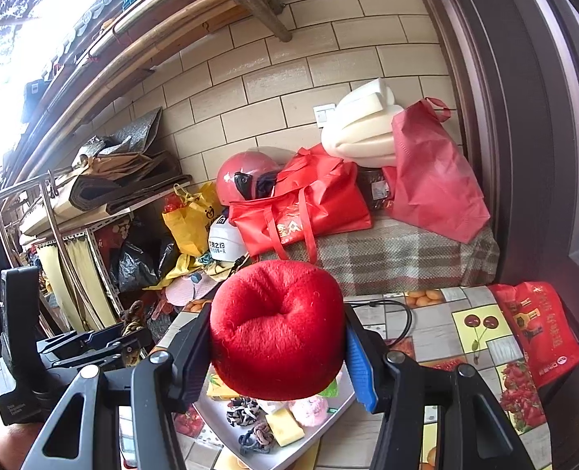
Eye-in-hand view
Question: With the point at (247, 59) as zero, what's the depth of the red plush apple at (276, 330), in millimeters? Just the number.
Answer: -755

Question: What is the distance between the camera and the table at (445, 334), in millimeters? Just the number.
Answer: 422

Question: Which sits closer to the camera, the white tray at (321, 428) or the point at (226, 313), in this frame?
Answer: point at (226, 313)

